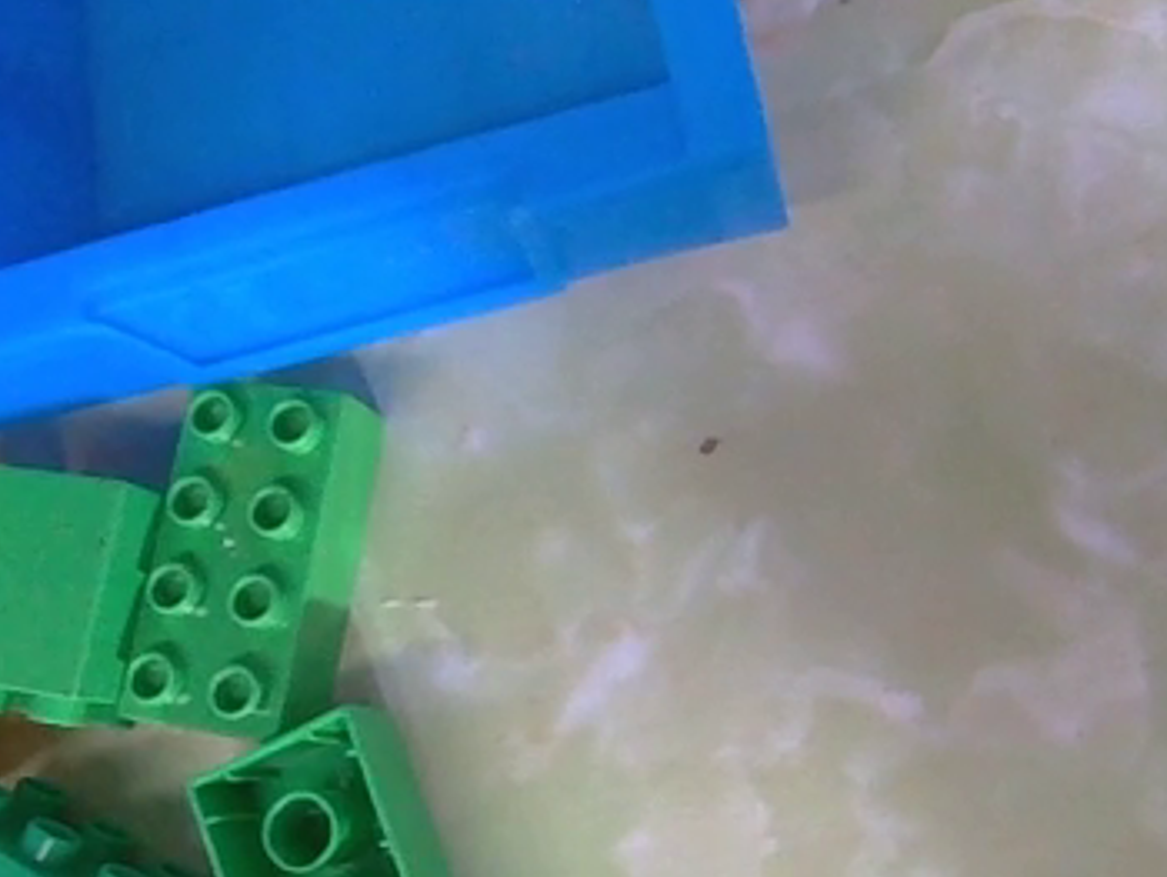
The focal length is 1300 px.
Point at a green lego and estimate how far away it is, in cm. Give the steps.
Pixel: (241, 621)
Opposite edges: (217, 733), (288, 387)
Size in pixels = sqrt((288 - 217)**2 + (733 - 387)**2) = 353 px
Actual size ~ 6.2 cm
Depth = focal length * actual size / size in pixels = 1300 * 6.2 / 353 = 22.8 cm
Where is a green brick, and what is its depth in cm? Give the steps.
Pixel: (41, 581)
Opposite edges: (16, 708), (61, 476)
Size in pixels = sqrt((61 - 16)**2 + (708 - 476)**2) = 236 px
Actual size ~ 4.1 cm
Depth = focal length * actual size / size in pixels = 1300 * 4.1 / 236 = 22.6 cm
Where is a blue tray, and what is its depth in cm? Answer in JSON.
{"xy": [95, 25], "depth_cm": 28.5}
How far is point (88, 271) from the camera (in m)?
0.208
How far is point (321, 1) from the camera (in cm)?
27.7
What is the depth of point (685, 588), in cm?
23.7
